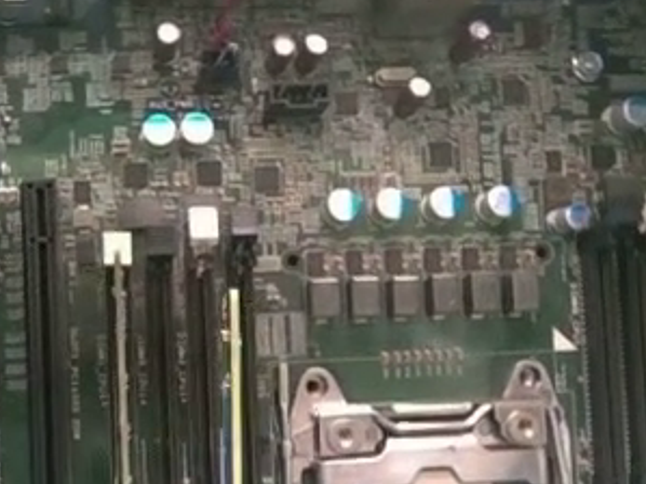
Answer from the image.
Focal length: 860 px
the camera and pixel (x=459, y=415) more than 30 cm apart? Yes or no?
No

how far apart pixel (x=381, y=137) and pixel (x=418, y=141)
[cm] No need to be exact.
1

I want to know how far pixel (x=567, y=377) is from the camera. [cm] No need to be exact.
23

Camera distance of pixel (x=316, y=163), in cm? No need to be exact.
23

